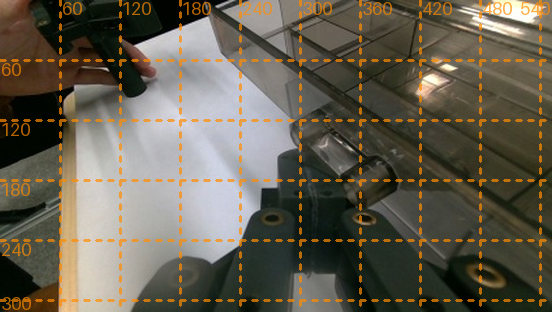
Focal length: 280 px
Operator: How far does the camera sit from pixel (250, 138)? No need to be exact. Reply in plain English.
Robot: Pixel (250, 138) lies at roughly 0.22 m from the camera.
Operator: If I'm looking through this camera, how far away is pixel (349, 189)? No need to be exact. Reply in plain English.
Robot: Pixel (349, 189) has a depth from the camera of 0.08 m.
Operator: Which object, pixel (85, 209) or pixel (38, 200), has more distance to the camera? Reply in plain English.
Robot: Comparing pixel (85, 209) with pixel (38, 200), the object at greater depth is pixel (38, 200).
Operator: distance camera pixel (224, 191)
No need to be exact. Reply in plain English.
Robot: In this image, the depth of pixel (224, 191) is roughly 0.19 m.
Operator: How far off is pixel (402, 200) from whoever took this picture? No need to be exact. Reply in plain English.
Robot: Measured from the camera, pixel (402, 200) is 0.08 m away.
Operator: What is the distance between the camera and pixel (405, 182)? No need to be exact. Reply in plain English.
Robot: From the viewpoint of this photo, pixel (405, 182) is 0.07 m away.
